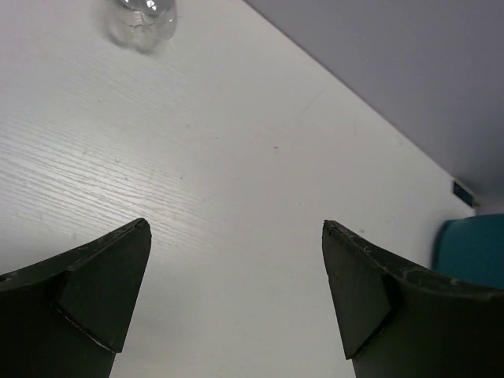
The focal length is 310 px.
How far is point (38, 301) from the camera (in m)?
0.071
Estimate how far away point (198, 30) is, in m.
0.370
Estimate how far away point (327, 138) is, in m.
0.472
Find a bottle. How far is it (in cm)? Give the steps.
Pixel: (128, 31)
Edges: (105, 26), (176, 26)
Span in the image = 176 - 105 = 71 px
Real span ~ 7.5 cm
Depth = focal length * real span / span in the image = 310 * 7.5 / 71 = 32.7 cm
